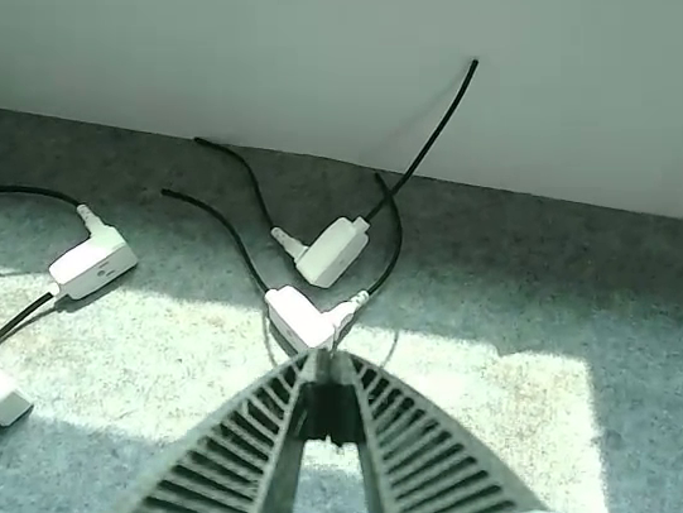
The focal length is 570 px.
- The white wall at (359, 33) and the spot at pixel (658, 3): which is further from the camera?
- The white wall at (359, 33).
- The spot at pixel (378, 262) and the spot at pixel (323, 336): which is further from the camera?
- The spot at pixel (378, 262).
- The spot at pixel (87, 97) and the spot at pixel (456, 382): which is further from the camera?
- The spot at pixel (87, 97).
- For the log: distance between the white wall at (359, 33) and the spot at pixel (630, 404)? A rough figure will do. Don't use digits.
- Three hundred fifteen millimetres.
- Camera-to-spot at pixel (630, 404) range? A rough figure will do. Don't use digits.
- Three hundred eighty-eight millimetres.
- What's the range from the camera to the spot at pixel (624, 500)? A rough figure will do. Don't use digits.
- Three hundred fifty-five millimetres.
